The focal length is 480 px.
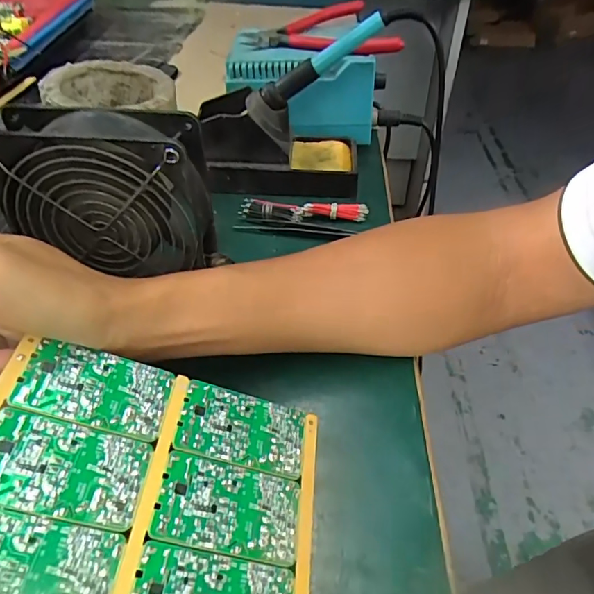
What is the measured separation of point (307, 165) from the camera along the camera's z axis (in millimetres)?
432

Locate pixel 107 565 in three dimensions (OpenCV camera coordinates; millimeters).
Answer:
(-69, 98, 174)

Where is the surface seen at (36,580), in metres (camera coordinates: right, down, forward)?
(-0.089, 0.097, 0.164)

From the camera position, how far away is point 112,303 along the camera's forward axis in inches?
8.87

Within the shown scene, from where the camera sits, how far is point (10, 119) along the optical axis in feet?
0.929

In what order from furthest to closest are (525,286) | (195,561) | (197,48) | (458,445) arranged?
(458,445) > (197,48) > (525,286) > (195,561)

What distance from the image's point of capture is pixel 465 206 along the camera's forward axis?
1930mm

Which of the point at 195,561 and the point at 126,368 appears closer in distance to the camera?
the point at 195,561

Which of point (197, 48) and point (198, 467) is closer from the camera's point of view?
point (198, 467)

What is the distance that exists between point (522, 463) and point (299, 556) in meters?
1.064

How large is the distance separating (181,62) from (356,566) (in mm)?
642

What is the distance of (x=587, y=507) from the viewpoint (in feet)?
3.311

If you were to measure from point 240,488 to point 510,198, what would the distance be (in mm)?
2119

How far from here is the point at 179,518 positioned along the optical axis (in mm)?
195

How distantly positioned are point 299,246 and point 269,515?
0.222 meters

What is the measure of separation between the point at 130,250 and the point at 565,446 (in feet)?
3.826

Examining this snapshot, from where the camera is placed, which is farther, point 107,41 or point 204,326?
point 107,41

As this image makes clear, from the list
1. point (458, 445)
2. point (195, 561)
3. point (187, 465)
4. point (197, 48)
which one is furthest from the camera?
point (458, 445)

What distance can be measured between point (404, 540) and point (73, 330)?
181 mm

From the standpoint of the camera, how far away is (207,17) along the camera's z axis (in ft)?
2.603

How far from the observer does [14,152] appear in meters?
0.261

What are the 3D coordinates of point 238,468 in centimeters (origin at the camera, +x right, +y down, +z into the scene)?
(-2.7, 7.8, 21.9)

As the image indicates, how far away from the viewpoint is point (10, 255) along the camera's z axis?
0.199 metres
